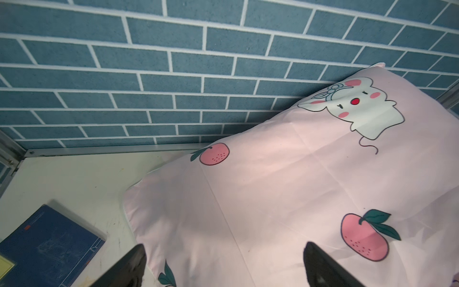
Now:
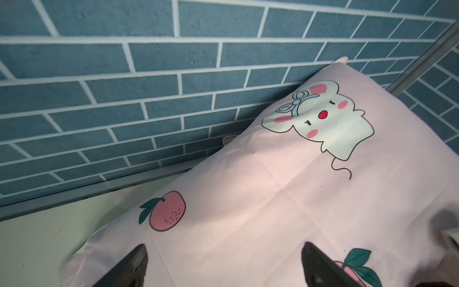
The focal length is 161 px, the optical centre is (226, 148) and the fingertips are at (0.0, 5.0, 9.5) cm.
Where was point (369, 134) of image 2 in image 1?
[399, 121]
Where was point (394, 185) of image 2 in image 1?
[420, 165]
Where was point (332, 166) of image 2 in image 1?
[360, 143]
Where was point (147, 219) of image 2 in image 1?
[198, 158]
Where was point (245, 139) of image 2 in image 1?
[282, 115]
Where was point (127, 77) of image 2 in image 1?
[199, 53]
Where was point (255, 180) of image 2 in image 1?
[289, 142]
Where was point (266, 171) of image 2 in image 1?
[299, 137]
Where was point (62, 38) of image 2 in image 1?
[168, 18]
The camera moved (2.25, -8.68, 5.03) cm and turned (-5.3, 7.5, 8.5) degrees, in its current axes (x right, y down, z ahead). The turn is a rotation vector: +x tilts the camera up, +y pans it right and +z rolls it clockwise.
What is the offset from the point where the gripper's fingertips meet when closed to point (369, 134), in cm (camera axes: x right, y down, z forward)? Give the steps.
In image 1: (399, 121)
Lens distortion: small
Corrected for the turn = (399, 121) rotated by (5.3, -7.5, -8.5) degrees = (356, 88)
Disparity in y = 88 - 134 = -46 px
Pixels from centre = 88 - 148 = -60 px
Depth = (focal length × move down - pixels from centre × move ahead) / disparity = (161 × (-8.68) - (-60) × 5.03) / (-46) = (-1397.48 - (-301.8)) / (-46) = -1095.68 / (-46) = 23.8 cm
Right of the camera ≈ 21.3 cm
Down from the camera ≈ -2.0 cm
Offset = (right, down, depth) - fingertips = (21.3, -2.0, 23.8) - (0.0, 5.0, 9.5) = (21.3, -7.0, 14.3) cm
Is that point where the fingertips would close? no
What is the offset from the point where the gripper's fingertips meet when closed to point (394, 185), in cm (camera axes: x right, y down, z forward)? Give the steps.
In image 1: (420, 165)
Lens distortion: small
Corrected for the turn = (420, 165) rotated by (5.3, -7.5, -8.5) degrees = (375, 125)
Disparity in y = 125 - 185 = -60 px
Pixels from centre = 125 - 148 = -23 px
Depth = (focal length × move down - pixels from centre × move ahead) / disparity = (161 × (-8.68) - (-23) × 5.03) / (-60) = (-1397.48 - (-115.69)) / (-60) = -1281.79 / (-60) = 21.4 cm
Right of the camera ≈ 22.5 cm
Down from the camera ≈ 4.6 cm
Offset = (right, down, depth) - fingertips = (22.5, 4.6, 21.4) - (0.0, 5.0, 9.5) = (22.5, -0.4, 11.9) cm
Is that point where the fingertips would close? no
